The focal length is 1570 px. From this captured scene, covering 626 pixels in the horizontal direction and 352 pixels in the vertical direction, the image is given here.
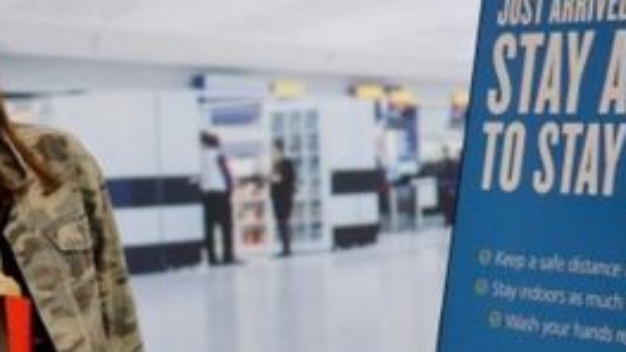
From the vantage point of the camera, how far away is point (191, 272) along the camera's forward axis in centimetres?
495

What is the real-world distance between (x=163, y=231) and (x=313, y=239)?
0.49 metres

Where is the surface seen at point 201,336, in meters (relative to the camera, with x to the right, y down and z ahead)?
(-0.36, 0.51, 4.96)

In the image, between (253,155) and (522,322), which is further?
(253,155)

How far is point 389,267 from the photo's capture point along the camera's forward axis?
511 centimetres

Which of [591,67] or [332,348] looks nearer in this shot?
[591,67]

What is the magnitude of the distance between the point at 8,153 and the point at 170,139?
2.58 metres

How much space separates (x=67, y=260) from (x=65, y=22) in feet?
8.52

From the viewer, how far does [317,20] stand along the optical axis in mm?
4947

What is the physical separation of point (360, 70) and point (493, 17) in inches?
106

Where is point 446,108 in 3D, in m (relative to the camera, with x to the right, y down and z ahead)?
(0.43, -0.22, 5.07)

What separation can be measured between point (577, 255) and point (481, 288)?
185 mm

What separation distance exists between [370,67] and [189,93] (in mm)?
588

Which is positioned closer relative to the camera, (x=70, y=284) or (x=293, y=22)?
(x=70, y=284)

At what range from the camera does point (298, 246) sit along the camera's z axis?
505cm

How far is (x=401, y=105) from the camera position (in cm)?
505

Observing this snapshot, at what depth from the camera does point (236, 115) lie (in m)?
4.93

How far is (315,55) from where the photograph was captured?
4972mm

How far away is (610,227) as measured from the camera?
6.97 ft

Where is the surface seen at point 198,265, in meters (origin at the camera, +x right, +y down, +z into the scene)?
(-0.36, 0.28, 4.95)

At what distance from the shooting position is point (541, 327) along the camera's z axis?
221cm
